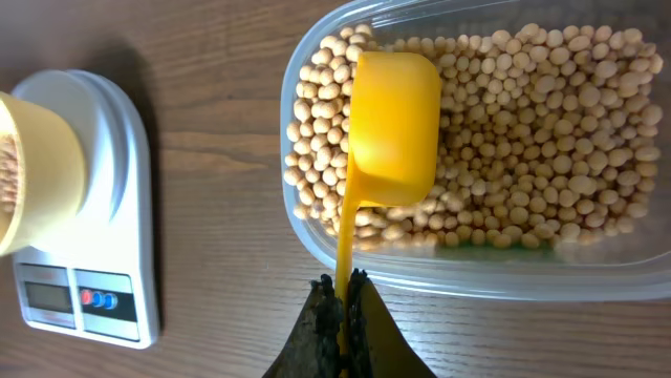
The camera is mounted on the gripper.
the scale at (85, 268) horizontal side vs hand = left
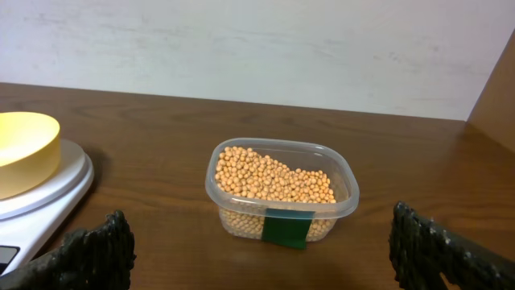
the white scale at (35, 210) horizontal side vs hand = left
